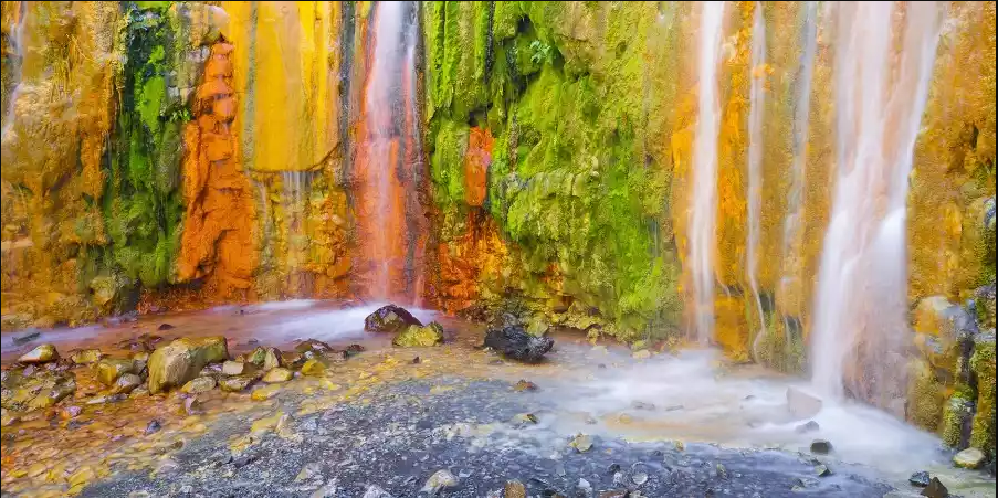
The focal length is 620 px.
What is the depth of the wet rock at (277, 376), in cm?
678.9
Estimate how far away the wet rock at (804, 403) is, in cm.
509.0
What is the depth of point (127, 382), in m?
6.695
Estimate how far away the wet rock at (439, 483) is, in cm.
418.0
